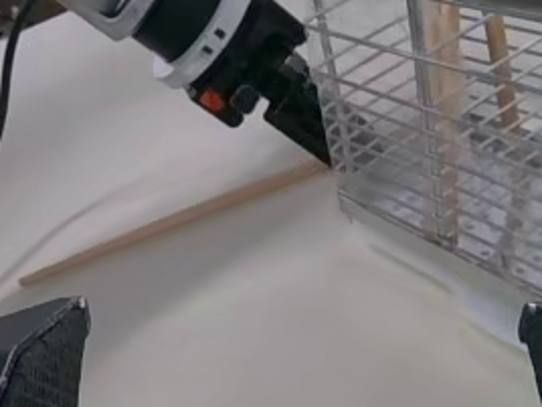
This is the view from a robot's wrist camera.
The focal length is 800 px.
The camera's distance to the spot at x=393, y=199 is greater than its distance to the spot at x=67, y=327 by 27.2 centimeters.
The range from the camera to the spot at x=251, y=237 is 39.9 centimeters.
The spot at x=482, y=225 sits 33.5 centimeters from the camera.
